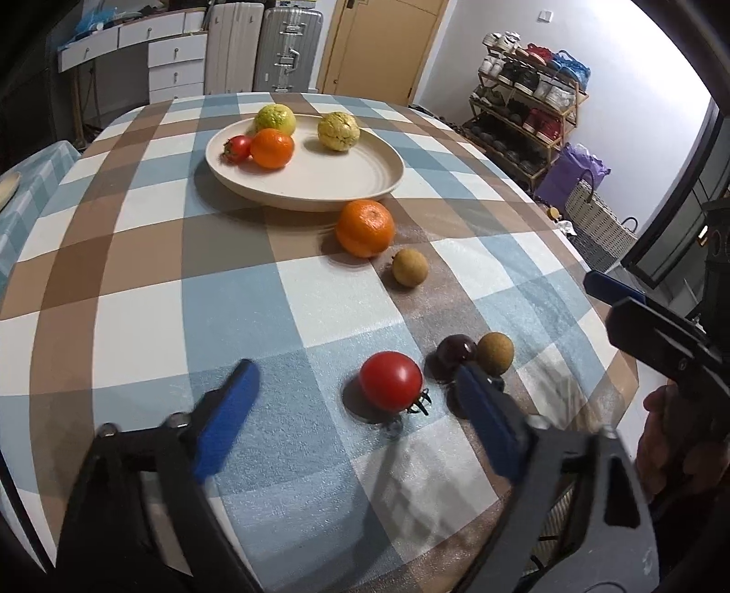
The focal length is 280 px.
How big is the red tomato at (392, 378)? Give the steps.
True size: about 2.9 cm
Opposite edges: (369, 402), (412, 359)
Apparent size = sqrt((412 - 369)^2 + (402 - 359)^2) = 61 px
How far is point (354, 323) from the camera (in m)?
0.166
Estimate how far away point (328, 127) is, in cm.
26.6
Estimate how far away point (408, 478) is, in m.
0.114
